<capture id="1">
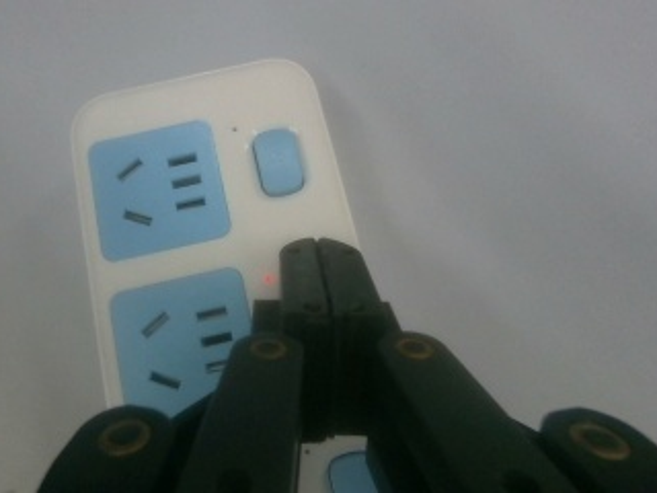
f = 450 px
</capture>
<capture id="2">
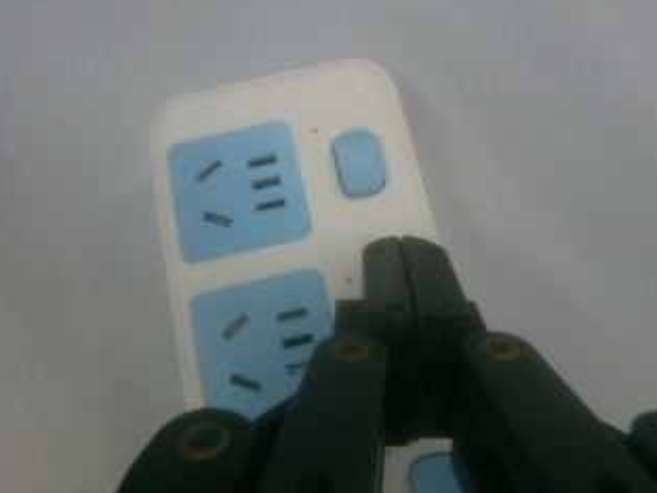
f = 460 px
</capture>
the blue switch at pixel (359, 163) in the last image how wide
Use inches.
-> 0.5 inches
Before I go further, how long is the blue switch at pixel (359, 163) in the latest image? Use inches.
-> 0.7 inches
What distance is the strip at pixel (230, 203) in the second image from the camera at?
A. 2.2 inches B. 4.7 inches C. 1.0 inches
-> B.
